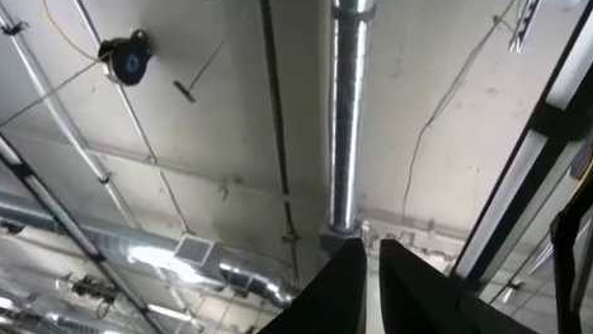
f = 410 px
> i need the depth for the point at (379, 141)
About 2.80 m.
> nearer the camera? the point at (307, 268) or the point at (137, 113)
The point at (137, 113).
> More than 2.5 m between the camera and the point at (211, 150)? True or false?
True.
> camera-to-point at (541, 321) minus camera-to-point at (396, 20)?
About 1.27 m.
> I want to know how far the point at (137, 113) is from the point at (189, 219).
About 1.43 m.
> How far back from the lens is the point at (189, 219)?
About 4.58 m.
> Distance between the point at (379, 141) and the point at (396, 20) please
About 0.88 m.
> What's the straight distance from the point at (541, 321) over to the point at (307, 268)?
About 2.37 m.
